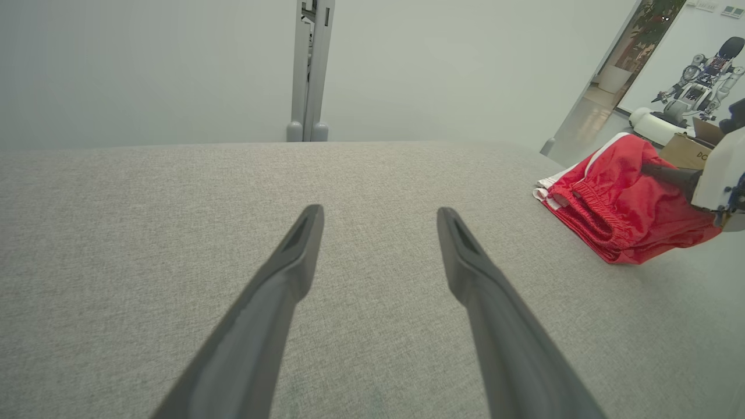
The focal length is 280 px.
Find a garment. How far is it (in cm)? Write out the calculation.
Position in the image: (623, 204)
Endpoints: (587, 157), (660, 254)
Apparent size = sqrt((660 - 587)**2 + (254 - 157)**2) = 121 px
True size ~ 14.7 cm
Distance = focal length * true size / apparent size = 280 * 14.7 / 121 = 34.0 cm
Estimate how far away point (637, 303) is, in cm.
29.1
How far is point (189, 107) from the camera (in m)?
0.60
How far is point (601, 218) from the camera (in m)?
0.35
